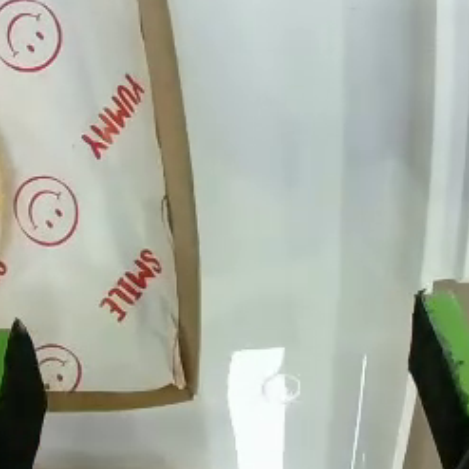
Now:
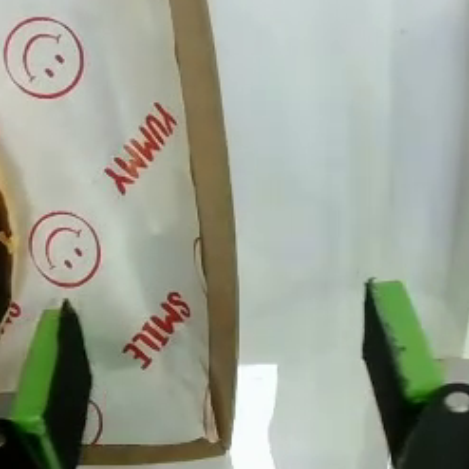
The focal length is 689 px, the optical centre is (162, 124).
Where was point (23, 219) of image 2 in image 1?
[8, 182]
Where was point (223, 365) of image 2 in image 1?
[189, 318]
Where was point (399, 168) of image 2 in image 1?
[352, 134]
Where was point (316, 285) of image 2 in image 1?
[278, 245]
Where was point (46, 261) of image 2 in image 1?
[29, 221]
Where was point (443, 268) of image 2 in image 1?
[396, 229]
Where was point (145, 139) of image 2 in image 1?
[117, 107]
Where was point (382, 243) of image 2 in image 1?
[339, 206]
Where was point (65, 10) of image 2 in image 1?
out of view
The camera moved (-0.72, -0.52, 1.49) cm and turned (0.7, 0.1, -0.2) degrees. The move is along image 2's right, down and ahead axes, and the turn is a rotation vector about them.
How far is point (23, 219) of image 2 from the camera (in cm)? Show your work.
Same point in image 1: (8, 182)
Lens distortion: small
Corrected for the turn = (8, 182) rotated by (-0.7, -0.1, 0.2) degrees = (6, 190)
Disparity in y = 190 - 219 = -29 px
Pixels from centre = 190 - 124 = 66 px
Depth = (focal length * move down - pixels from centre * move ahead) / disparity = (689 * (-0.52) - 66 * 1.49) / (-29) = (-358.28 - 98.34) / (-29) = -456.62 / (-29) = 15.7 cm
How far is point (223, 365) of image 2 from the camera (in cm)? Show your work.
Same point in image 1: (189, 318)
Lens distortion: too large to triangulate
Estimated depth ~ 14.8 cm
